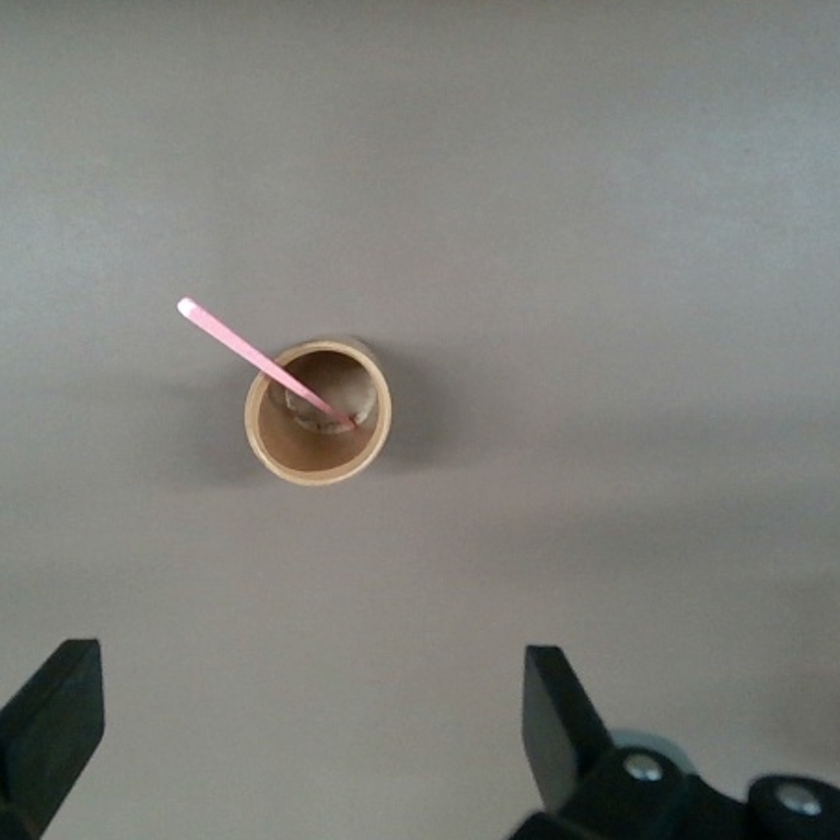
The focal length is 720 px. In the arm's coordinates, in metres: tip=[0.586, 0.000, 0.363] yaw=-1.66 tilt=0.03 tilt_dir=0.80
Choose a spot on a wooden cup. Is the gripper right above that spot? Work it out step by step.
Wooden cup: at (319, 436)
Going straight down, the gripper lands at: (351, 460)
Gap right in the picture ≈ -0.025 m
Gap up in the picture ≈ -0.001 m
Picture right, in the arm's axes = (cos(yaw), sin(yaw)) = (cos(-1.66), sin(-1.66)) = (-0.089, -0.996)
Picture up, in the arm's axes = (-sin(yaw), cos(yaw)) = (0.996, -0.089)
Move = gap right × picture right + gap up × picture up = -0.025 × (-0.089, -0.996) + (-0.001) × (0.996, -0.089) = (0.001, 0.025) m
New position = tip + move = (0.586, 0.000) + (0.001, 0.025) = (0.587, 0.025) m
Length of the move = √(0.001² + 0.025²) = 0.025 m
Lined up (within 0.02 m)? 0.025 ≥ 0.02, so no
